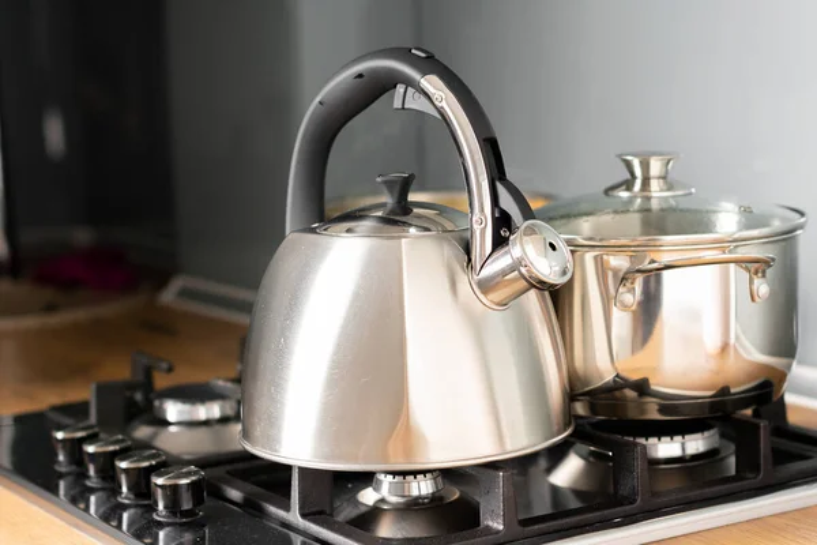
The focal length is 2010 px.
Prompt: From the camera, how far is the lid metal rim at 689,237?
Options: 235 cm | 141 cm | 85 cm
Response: 141 cm

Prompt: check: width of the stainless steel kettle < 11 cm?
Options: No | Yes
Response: No

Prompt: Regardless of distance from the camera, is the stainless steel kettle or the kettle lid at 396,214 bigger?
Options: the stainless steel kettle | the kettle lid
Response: the stainless steel kettle

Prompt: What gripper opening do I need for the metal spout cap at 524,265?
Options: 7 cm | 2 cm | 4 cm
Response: 4 cm

